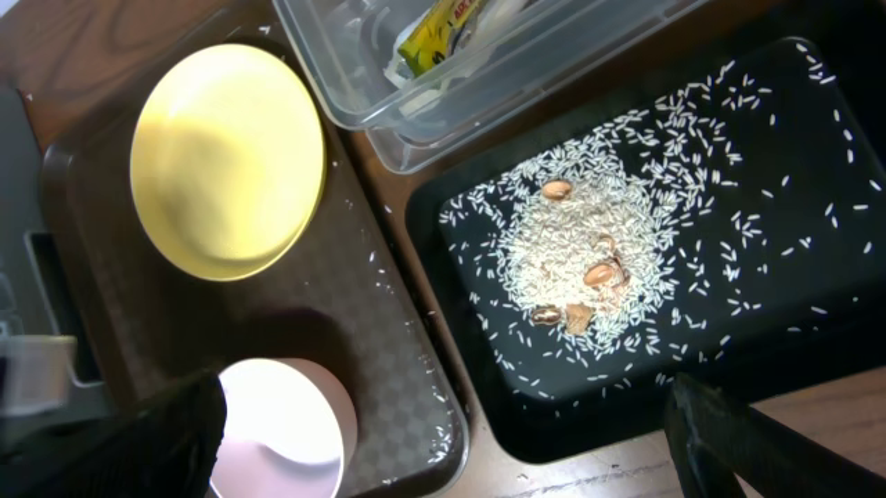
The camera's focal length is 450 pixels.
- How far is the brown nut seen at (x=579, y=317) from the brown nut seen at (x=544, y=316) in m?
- 0.022 m.
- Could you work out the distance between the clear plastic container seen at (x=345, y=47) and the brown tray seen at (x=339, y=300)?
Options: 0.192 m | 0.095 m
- 0.192 m
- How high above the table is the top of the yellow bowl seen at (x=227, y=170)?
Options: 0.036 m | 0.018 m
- 0.018 m
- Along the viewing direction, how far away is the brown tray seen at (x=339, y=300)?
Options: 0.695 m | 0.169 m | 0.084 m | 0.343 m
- 0.343 m
